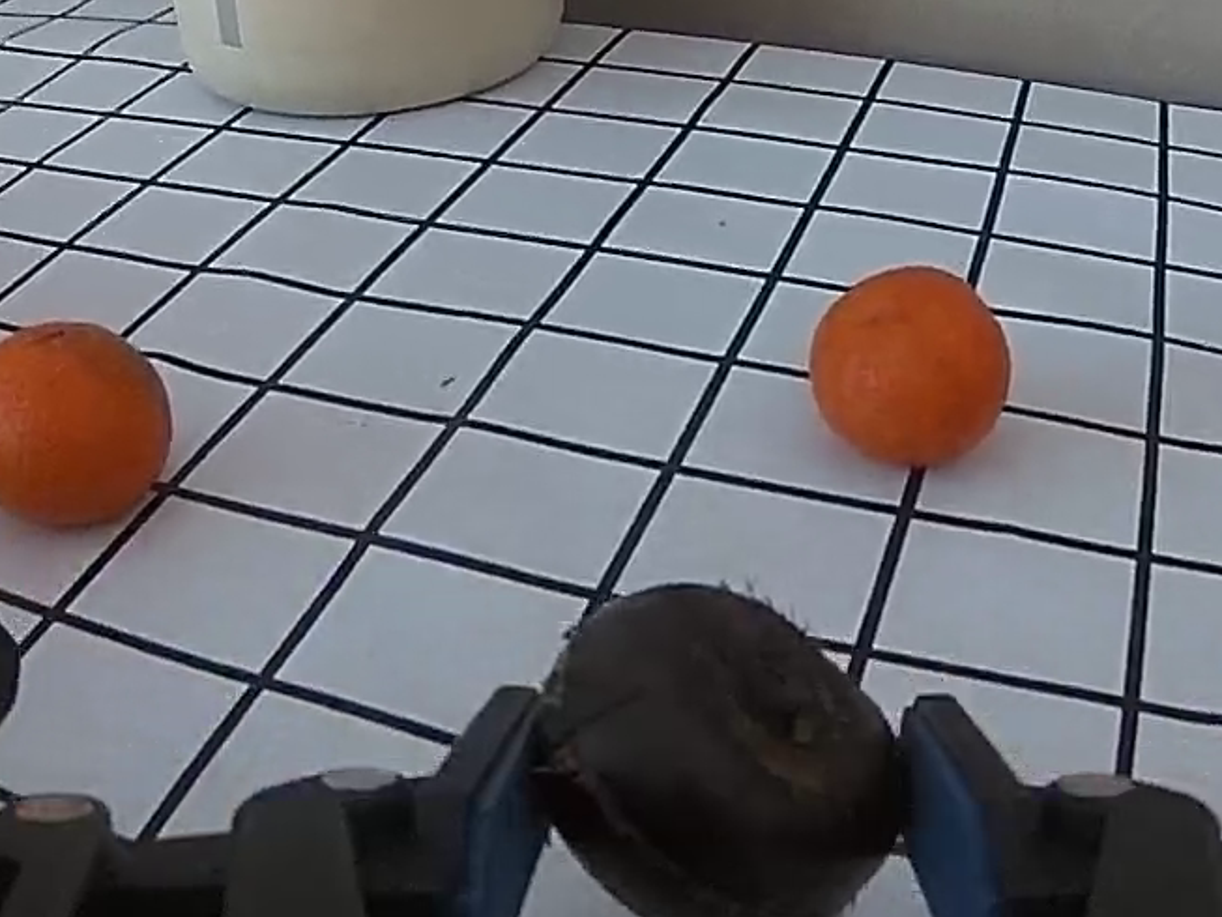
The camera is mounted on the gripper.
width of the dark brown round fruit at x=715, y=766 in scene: 3.9 cm
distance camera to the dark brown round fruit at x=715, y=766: 12.6 cm
